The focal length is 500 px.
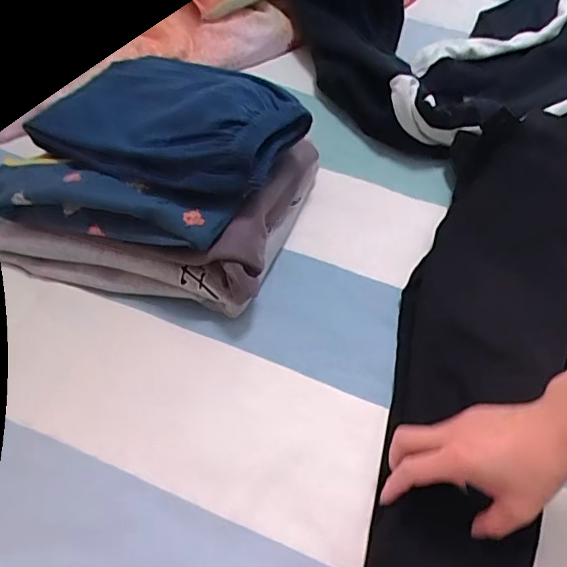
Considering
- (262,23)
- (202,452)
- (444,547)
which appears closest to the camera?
(444,547)

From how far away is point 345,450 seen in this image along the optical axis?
0.459 m

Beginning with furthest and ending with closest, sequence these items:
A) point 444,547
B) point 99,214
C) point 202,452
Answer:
point 99,214, point 202,452, point 444,547

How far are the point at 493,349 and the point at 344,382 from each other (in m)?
0.161

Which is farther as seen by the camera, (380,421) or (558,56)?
(558,56)

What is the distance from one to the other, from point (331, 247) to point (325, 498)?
29.2 cm

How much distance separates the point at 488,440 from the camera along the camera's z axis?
0.351 meters

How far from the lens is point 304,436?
0.462 metres

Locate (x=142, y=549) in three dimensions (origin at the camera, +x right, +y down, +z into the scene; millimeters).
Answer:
(-111, 209, 390)

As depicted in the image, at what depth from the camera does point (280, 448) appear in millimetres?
451

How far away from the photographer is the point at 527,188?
640 mm

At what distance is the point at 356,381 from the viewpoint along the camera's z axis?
502mm

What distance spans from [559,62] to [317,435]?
0.711 m

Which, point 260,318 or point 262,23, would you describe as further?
point 262,23

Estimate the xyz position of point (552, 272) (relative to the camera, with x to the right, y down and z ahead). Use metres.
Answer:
(0.313, -0.013, 0.575)

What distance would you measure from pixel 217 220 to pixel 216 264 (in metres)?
0.043

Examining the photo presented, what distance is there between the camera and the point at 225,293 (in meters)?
0.496

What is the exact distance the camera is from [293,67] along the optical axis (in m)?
0.778

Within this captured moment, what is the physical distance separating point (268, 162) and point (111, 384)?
265 millimetres

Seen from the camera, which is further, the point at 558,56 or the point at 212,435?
the point at 558,56

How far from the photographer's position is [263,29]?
0.751 m

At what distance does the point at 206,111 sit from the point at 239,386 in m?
0.267

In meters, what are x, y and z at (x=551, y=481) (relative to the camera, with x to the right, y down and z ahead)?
(0.184, 0.136, 0.340)
